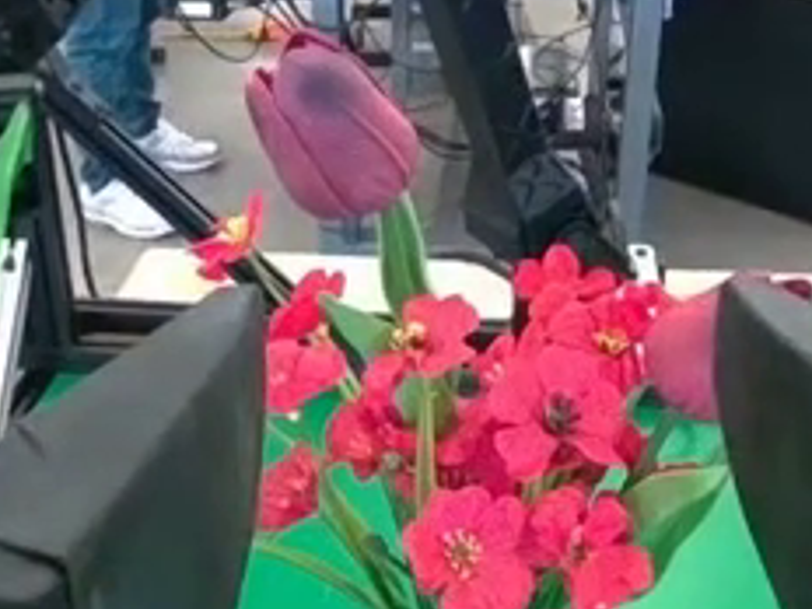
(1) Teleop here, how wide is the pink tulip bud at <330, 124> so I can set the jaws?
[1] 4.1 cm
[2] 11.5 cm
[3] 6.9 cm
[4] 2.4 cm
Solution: [1] 4.1 cm
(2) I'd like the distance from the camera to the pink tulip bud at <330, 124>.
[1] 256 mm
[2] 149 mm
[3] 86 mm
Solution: [1] 256 mm
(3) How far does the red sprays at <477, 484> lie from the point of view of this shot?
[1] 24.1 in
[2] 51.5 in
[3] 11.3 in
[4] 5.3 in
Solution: [3] 11.3 in
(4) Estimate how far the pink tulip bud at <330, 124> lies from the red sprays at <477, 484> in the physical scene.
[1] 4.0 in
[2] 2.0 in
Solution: [1] 4.0 in
